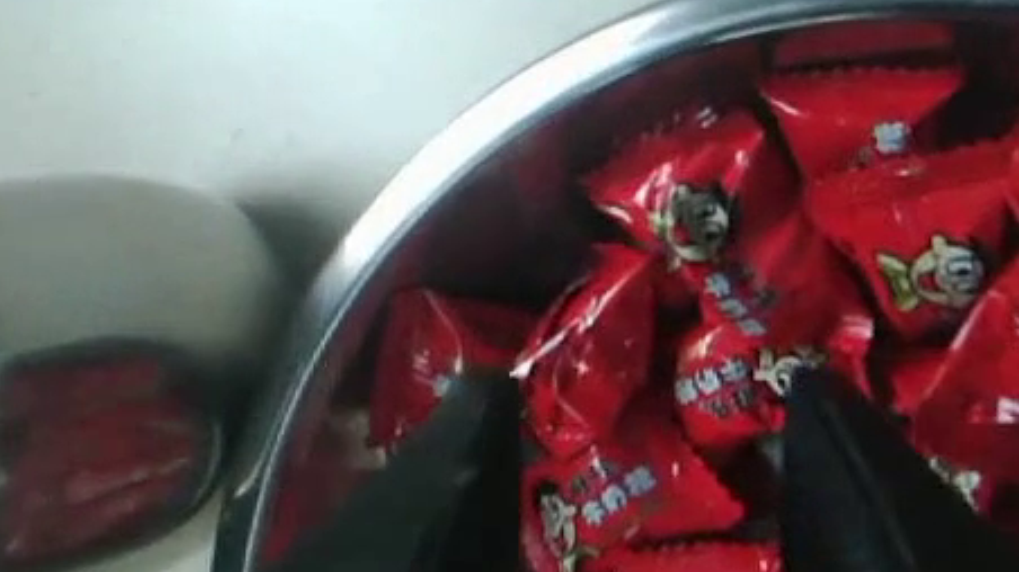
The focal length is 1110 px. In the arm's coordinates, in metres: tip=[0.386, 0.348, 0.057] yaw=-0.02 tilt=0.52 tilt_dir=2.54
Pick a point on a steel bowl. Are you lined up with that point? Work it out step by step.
Steel bowl: pixel (479, 217)
Spot straight below the gripper: (782, 355)
Offset right in the image ~ -0.049 m
Offset up in the image ~ 0.017 m
Image right, in the arm's axes = (cos(yaw), sin(yaw)) = (cos(-0.02), sin(-0.02)) = (1.000, -0.020)
Image up, in the arm's axes = (-sin(yaw), cos(yaw)) = (0.020, 1.000)
Move = offset right * image right + offset up * image up = -0.049 * (1.000, -0.020) + 0.017 * (0.020, 1.000) = (-0.049, 0.018) m
New position = tip + move = (0.386, 0.348) + (-0.049, 0.018) = (0.337, 0.366) m
Length of the move = sqrt((-0.049)**2 + 0.018**2) = 0.052 m
Lined up (within 0.02 m)? 0.052 >= 0.02, so no
